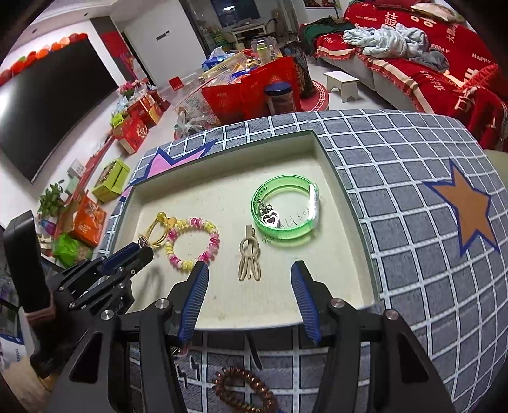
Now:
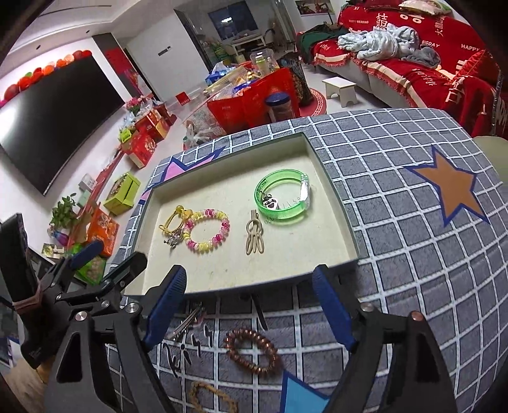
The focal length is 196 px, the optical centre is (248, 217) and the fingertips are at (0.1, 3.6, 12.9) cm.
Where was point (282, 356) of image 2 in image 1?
[277, 396]
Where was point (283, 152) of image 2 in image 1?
[287, 150]
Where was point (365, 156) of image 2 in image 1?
[382, 164]
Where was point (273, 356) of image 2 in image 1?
[267, 396]
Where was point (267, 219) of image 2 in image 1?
[266, 238]
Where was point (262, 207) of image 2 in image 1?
[259, 222]
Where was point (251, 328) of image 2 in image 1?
[244, 367]
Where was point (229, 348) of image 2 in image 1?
[218, 385]
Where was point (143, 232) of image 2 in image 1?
[122, 238]
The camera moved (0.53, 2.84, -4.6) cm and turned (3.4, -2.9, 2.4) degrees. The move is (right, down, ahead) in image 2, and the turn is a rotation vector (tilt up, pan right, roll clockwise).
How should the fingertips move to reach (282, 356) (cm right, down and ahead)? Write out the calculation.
Match in image 1: (277, 396)
Lens distortion: too large to triangulate
Estimated depth ≈ 14.9 cm
Right of the camera ≈ 3.2 cm
Down from the camera ≈ 13.1 cm
Offset = (right, down, depth) − fingertips = (3.2, 13.1, 14.9) − (0.1, 3.6, 12.9) = (3.1, 9.5, 2.0) cm
Is that point where the fingertips would close? no
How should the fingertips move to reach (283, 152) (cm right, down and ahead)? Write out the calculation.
Match in image 1: (287, 150)
Lens distortion: small
Corrected for the turn = (287, 150) rotated by (-3.4, 2.9, -2.4) degrees = (294, 160)
Parallax in x = 294 − 283 = 11 px
Pixels from centre = 294 − 248 = 46 px
Depth = (focal length × move right − pixels from centre × move ahead) ÷ parallax = (196 × 0.53 − 46 × (-4.6)) ÷ 11 = (103.88 − (-211.6)) ÷ 11 = 315.48 ÷ 11 = 28.7 cm
Right of the camera ≈ 5.3 cm
Down from the camera ≈ -10.0 cm
Offset = (right, down, depth) − fingertips = (5.3, -10.0, 28.7) − (0.1, 3.6, 12.9) = (5.2, -13.6, 15.8) cm
Is that point where the fingertips would close? no
